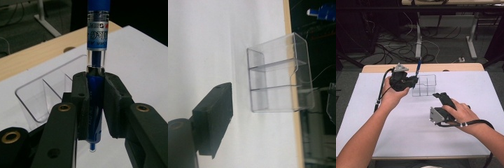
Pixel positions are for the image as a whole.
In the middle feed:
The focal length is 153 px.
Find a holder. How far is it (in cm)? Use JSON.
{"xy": [277, 76], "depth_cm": 25.6}
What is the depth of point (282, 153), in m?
0.361
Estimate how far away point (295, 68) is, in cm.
23.7
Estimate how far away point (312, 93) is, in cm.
28.4
